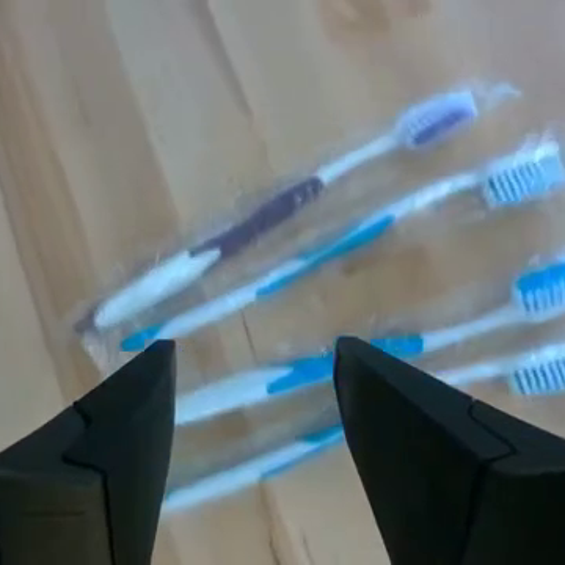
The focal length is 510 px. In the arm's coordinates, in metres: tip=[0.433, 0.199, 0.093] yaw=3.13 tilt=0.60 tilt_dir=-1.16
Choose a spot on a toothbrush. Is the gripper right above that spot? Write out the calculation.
Toothbrush: pixel (518, 179)
Spot straight below the gripper: (307, 367)
Offset right in the image ≈ 0.079 m
Offset up in the image ≈ 0.068 m
Image right, in the arm's axes = (cos(yaw), sin(yaw)) = (cos(3.13), sin(3.13)) = (-1.000, 0.012)
Image up, in the arm's axes = (-sin(yaw), cos(yaw)) = (-0.012, -1.000)
Move = offset right × image right + offset up × image up = 0.079 × (-1.000, 0.012) + 0.068 × (-0.012, -1.000) = (-0.080, -0.067) m
Goal = tip + move = (0.433, 0.199) + (-0.080, -0.067) = (0.353, 0.132) m
Distance to move = √((-0.080)² + (-0.067)²) = 0.104 m
Lined up (within 0.02 m)? 0.104 ≥ 0.02, so no
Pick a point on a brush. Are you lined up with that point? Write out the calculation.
Brush: pixel (433, 118)
Spot straight below the gripper: (307, 367)
Offset right in the image ≈ 0.051 m
Offset up in the image ≈ 0.093 m
Image right, in the arm's axes = (cos(yaw), sin(yaw)) = (cos(3.13), sin(3.13)) = (-1.000, 0.012)
Image up, in the arm's axes = (-sin(yaw), cos(yaw)) = (-0.012, -1.000)
Move = offset right × image right + offset up × image up = 0.051 × (-1.000, 0.012) + 0.093 × (-0.012, -1.000) = (-0.052, -0.092) m
Goal = tip + move = (0.433, 0.199) + (-0.052, -0.092) = (0.381, 0.107) m
Distance to move = √((-0.052)² + (-0.092)²) = 0.106 m
Lined up (within 0.02 m)? 0.106 ≥ 0.02, so no
